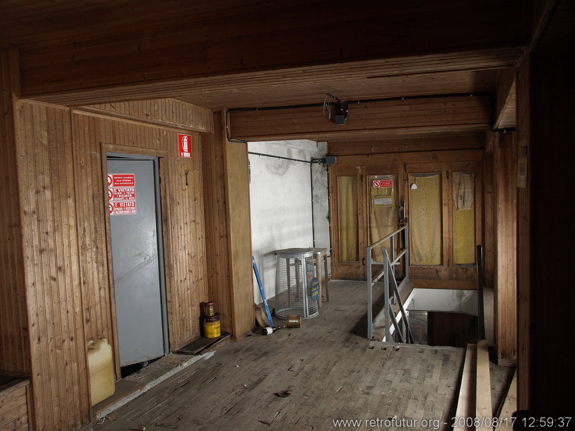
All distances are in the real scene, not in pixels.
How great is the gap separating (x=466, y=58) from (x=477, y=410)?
2.60 metres

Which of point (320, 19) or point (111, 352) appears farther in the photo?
point (111, 352)

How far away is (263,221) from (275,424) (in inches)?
143

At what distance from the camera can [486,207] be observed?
7.29m

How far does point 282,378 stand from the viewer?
13.3ft

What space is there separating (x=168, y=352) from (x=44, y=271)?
196 cm

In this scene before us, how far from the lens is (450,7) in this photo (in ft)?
6.50

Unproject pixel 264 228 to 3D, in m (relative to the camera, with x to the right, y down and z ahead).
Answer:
(-0.35, 0.20, 6.57)

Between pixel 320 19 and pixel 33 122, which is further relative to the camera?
pixel 33 122

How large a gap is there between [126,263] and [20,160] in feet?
5.02

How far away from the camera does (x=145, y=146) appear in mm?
4227

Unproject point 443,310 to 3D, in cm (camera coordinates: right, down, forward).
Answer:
(273, 166, 755)

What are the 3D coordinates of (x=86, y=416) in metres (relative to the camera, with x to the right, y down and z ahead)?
(-1.50, 1.50, 3.22)

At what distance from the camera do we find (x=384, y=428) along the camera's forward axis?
3.15 meters

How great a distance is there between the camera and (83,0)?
7.05 feet

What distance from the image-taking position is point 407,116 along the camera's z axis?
4.44 meters

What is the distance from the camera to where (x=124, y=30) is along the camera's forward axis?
2.46 meters

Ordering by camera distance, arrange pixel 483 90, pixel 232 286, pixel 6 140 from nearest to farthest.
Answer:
pixel 6 140
pixel 483 90
pixel 232 286

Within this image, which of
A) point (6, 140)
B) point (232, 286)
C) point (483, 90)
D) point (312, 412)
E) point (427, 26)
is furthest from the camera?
point (232, 286)

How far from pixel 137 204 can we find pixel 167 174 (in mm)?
506

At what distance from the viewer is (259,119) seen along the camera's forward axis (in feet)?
16.2

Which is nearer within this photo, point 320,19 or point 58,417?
point 320,19

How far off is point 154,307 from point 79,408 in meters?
1.31
